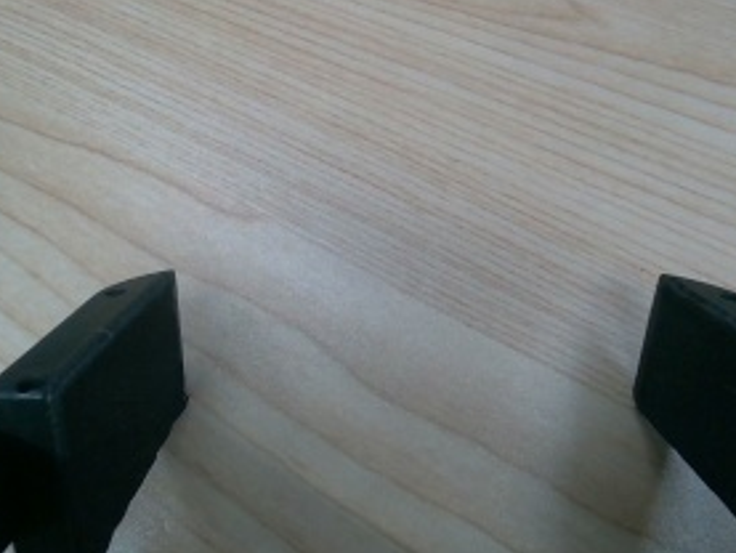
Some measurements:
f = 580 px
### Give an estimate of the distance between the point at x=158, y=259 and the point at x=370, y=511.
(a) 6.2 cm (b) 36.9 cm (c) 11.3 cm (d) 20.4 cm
a

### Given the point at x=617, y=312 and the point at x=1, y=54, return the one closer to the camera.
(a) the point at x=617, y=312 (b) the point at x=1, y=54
a

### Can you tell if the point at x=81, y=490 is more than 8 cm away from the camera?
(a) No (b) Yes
a

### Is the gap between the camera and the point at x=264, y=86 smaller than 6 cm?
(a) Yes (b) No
b

